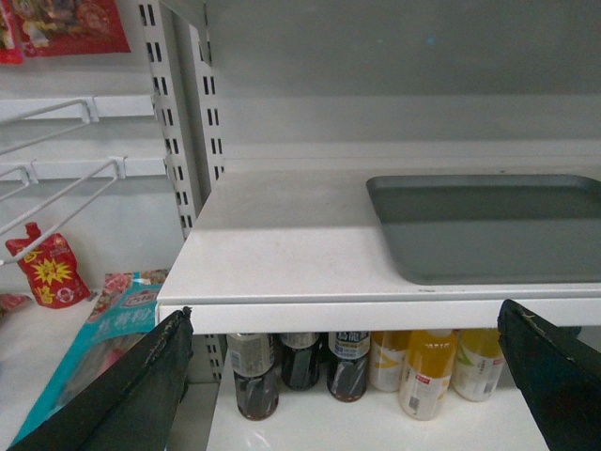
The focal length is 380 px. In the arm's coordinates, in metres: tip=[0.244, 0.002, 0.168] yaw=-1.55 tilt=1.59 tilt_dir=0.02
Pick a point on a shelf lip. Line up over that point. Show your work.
Shelf lip: at (281, 314)
Where the gripper would land: below the image
Error right in the image ≈ -0.036 m
Error up in the image ≈ 0.201 m
Image right, in the arm's axes = (cos(yaw), sin(yaw)) = (cos(-1.55), sin(-1.55)) = (0.021, -1.000)
Image up, in the arm's axes = (-sin(yaw), cos(yaw)) = (1.000, 0.021)
Move = error right * image right + error up * image up = -0.036 * (0.021, -1.000) + 0.201 * (1.000, 0.021) = (0.200, 0.040) m
Target = tip + move = (0.244, 0.002) + (0.200, 0.040) = (0.444, 0.042) m
Length of the move = sqrt(0.200^2 + 0.040^2) = 0.204 m
Lined up to begin with (within 0.02 m)? 0.204 >= 0.02, so no
